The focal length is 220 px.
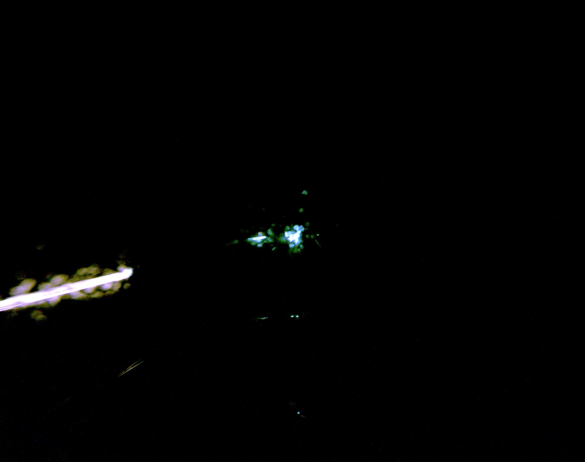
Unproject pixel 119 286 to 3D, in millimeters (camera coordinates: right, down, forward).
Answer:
(-3445, 1083, 4253)

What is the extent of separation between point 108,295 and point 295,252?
1195cm

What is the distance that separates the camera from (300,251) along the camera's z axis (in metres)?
15.9

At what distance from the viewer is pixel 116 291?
4218mm

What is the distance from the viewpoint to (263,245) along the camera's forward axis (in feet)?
111

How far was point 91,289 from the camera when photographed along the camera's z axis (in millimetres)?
4149

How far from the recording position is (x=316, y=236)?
4317 cm

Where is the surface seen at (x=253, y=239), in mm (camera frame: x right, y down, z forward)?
(-6556, 1485, 33566)

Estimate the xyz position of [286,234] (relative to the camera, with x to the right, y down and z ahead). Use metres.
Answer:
(-2.82, 1.31, 61.79)

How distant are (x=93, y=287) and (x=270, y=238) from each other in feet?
97.9

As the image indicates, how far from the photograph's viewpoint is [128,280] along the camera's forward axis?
4.34 m

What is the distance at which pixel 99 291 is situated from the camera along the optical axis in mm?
4167

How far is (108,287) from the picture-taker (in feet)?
13.9

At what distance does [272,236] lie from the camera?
34.1 metres
